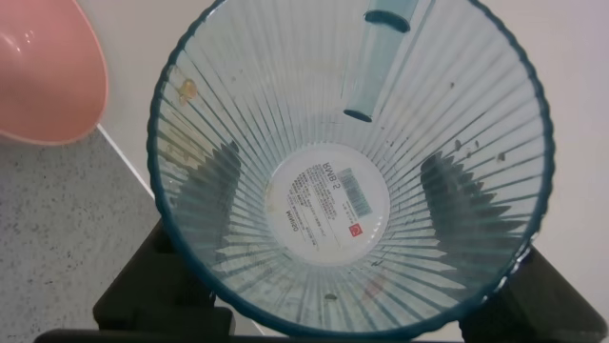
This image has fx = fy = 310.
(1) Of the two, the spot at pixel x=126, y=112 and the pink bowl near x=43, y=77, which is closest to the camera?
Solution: The pink bowl near x=43, y=77 is closer to the camera.
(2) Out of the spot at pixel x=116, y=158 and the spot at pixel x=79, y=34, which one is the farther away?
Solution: The spot at pixel x=116, y=158 is farther.
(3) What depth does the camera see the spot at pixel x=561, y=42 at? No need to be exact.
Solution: That's 11 in.
